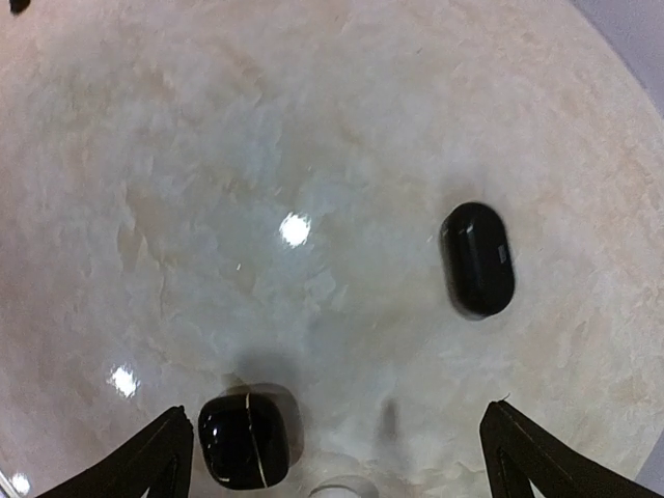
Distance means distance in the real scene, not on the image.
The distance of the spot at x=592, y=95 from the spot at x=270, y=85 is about 29.9 centimeters.
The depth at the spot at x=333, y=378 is 18.5 centimeters.
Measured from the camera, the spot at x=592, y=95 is 25.7 centimeters away.
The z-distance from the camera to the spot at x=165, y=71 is 19.8 centimeters.
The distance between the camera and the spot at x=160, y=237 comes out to 18.3 centimeters.
